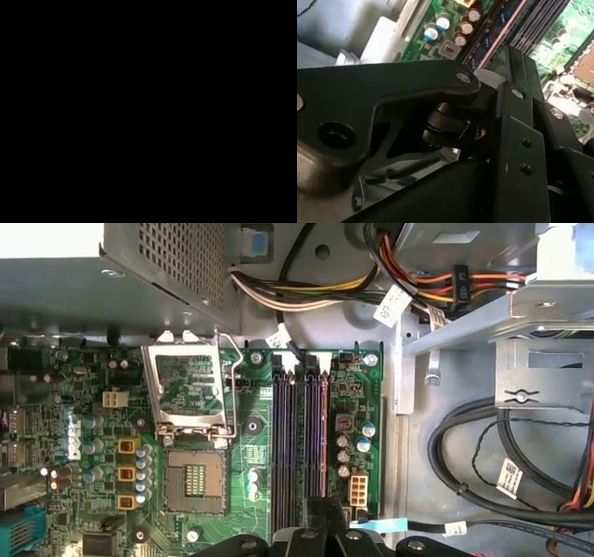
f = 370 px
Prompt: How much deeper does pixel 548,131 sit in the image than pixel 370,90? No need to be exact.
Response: ~21 mm

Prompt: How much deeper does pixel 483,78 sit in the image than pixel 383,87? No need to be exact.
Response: ~36 mm

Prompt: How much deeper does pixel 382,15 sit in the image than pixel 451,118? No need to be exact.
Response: ~109 mm

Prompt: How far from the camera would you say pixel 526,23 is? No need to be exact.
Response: ~207 mm

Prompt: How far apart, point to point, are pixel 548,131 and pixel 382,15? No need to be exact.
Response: ~145 mm

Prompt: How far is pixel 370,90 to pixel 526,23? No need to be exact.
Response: ~142 mm

